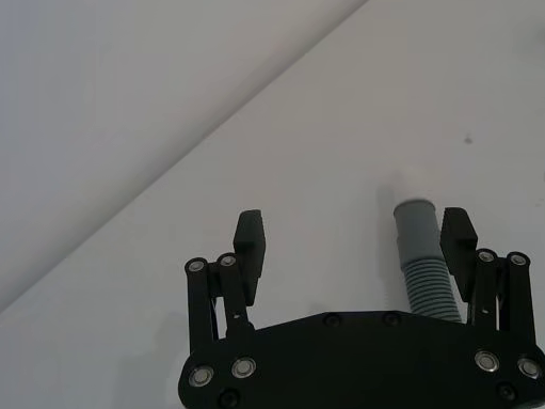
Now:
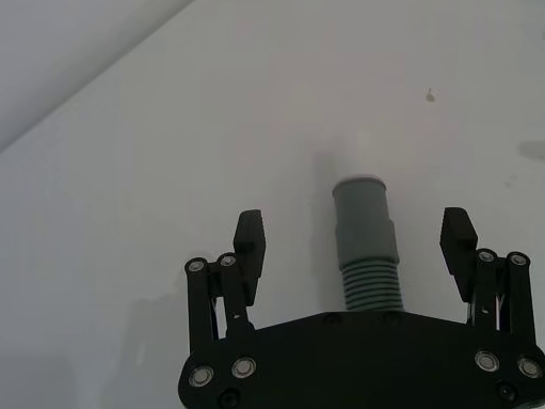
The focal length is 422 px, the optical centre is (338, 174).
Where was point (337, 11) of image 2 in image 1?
[390, 78]
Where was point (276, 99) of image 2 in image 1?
[346, 146]
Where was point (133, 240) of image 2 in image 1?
hidden
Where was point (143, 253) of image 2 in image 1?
hidden
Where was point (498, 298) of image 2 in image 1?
on the gripper
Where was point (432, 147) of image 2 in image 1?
[470, 178]
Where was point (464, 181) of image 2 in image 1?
[497, 202]
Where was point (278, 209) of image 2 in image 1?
[352, 227]
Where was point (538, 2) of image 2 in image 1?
out of view
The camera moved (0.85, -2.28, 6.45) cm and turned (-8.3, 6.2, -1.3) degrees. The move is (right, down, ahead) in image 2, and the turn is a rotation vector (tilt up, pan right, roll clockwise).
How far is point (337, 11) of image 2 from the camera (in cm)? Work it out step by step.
Same point in image 1: (390, 78)
Lens distortion: small
Without the rotation = (390, 78) rotated by (8.3, -6.2, 1.3) degrees = (348, 13)
Disparity in x = 348 - 337 = 11 px
Pixels from centre = 348 - 338 = 10 px
Depth = (focal length * move right - pixels from centre * move ahead) / disparity = (422 * 0.85 - 10 * 6.45) / 11 = (358.7 - 64.5) / 11 = 294.2 / 11 = 26.7 cm
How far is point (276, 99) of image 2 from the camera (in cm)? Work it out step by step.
Same point in image 1: (346, 146)
Lens distortion: small
Without the rotation = (346, 146) rotated by (8.3, -6.2, 1.3) degrees = (301, 83)
Disparity in x = 301 - 276 = 25 px
Pixels from centre = 301 - 338 = -37 px
Depth = (focal length * move right - pixels from centre * move ahead) / disparity = (422 * 0.85 - (-37) * 6.45) / 25 = (358.7 - (-238.65)) / 25 = 597.35 / 25 = 23.9 cm
